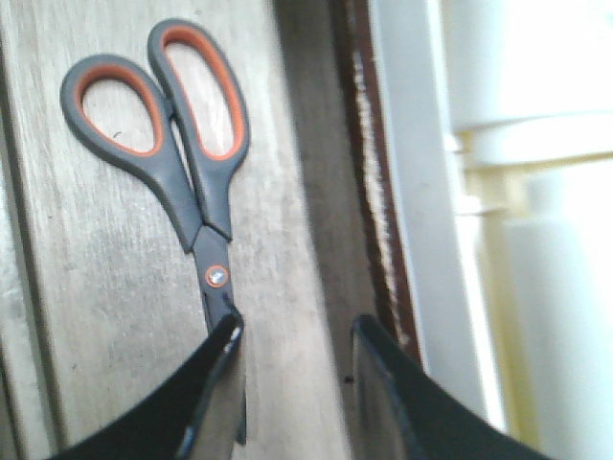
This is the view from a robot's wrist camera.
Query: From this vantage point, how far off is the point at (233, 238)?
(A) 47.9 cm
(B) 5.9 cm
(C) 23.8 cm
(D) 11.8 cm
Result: (C) 23.8 cm
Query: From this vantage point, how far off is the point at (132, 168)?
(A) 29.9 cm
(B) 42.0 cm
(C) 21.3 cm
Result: (C) 21.3 cm
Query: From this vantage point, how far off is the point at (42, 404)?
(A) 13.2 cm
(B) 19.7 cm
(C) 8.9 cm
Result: (B) 19.7 cm
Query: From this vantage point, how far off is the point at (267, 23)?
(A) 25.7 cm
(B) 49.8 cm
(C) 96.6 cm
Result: (A) 25.7 cm
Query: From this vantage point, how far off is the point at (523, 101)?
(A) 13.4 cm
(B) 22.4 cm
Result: (A) 13.4 cm
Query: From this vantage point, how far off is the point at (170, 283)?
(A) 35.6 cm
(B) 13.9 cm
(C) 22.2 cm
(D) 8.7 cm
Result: (C) 22.2 cm
